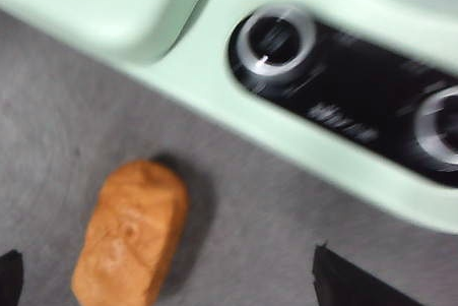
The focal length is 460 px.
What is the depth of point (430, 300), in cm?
24.7
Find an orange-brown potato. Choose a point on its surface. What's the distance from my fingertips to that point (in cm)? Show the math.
Where the fingertips would meet: pixel (171, 264), depth ≈ 12.3 cm
Orange-brown potato: pixel (135, 226), depth ≈ 24.8 cm
Forward = object depth − fingertip depth = 24.8 − 12.3 = 12.5 cm
Right of the fingertips ≈ -1.8 cm
Down from the fingertips ≈ 0.9 cm
Distance = √(forward² + right² + down²) = √(12.5² + (-1.8)² + 0.9²) = 12.7 cm
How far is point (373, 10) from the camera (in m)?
0.223
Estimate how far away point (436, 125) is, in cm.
19.1
